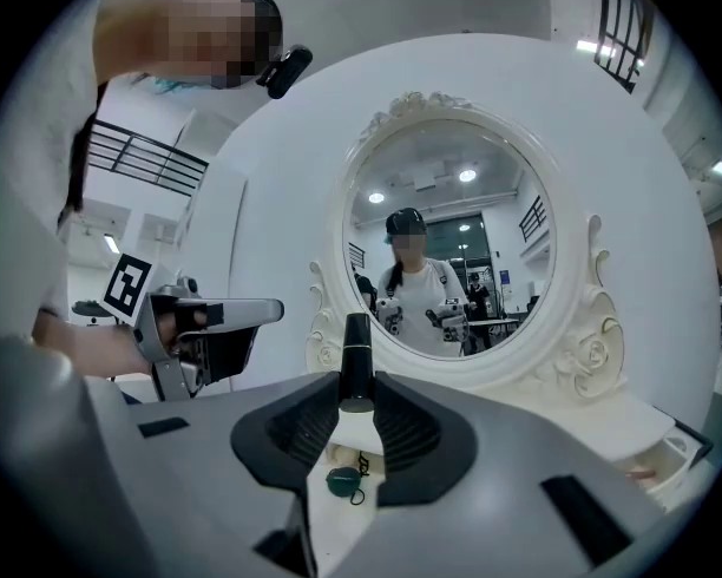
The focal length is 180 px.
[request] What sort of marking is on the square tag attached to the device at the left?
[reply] a black-and-white fiducial marker
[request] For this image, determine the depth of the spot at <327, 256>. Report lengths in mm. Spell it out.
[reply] four hundred twenty-three millimetres
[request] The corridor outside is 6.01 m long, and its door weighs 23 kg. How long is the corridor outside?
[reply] 6.01 m
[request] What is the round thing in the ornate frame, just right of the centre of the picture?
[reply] a mirror
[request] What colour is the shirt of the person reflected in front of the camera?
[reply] The shirt is white.
